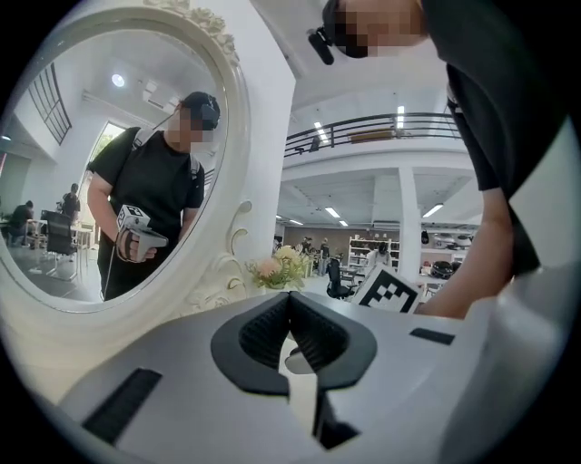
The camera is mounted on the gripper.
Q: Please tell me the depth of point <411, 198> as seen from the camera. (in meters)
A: 1.562 m
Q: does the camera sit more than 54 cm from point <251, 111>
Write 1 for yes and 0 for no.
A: 0
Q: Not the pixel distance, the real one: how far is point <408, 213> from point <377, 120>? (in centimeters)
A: 229.4 cm
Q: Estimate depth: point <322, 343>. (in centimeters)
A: 6.8 cm
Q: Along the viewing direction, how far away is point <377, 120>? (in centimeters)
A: 223.2 cm
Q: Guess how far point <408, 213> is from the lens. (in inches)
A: 61.9 in
